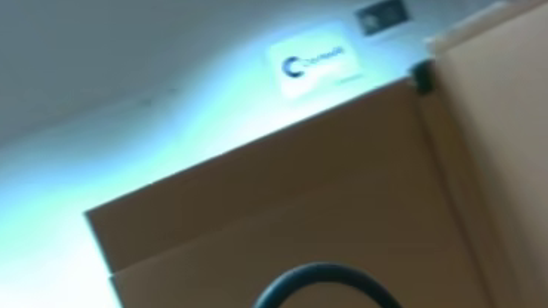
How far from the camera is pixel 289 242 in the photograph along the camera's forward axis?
95.4cm

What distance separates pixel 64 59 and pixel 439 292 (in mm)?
2005

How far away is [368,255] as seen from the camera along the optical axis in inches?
38.03

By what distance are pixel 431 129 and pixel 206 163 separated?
1.499ft

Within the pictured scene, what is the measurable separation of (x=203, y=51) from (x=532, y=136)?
1.76 m

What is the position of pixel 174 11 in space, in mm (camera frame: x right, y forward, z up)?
(-493, 2341, 701)

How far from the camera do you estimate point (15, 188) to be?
2.20 metres

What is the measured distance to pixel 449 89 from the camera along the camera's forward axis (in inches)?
39.53

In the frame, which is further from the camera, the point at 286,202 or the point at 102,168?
the point at 102,168

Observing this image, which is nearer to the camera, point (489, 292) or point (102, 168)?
point (489, 292)

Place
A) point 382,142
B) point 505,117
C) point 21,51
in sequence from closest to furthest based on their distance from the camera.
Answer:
point 505,117
point 382,142
point 21,51

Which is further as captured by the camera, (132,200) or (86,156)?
(86,156)

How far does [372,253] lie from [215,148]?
57.39 inches

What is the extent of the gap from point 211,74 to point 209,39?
176 mm

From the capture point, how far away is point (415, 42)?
2.46 m

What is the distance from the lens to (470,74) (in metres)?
0.93

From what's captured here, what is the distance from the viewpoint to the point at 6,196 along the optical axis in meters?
2.19

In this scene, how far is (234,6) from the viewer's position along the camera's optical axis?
93.41 inches

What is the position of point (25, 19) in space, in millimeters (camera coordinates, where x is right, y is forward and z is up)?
(-1204, 2254, 651)

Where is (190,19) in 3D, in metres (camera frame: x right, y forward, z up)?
(-0.414, 2.347, 0.657)

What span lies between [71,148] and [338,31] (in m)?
1.42

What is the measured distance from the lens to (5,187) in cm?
219.6

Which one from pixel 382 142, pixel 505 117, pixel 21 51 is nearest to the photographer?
pixel 505 117
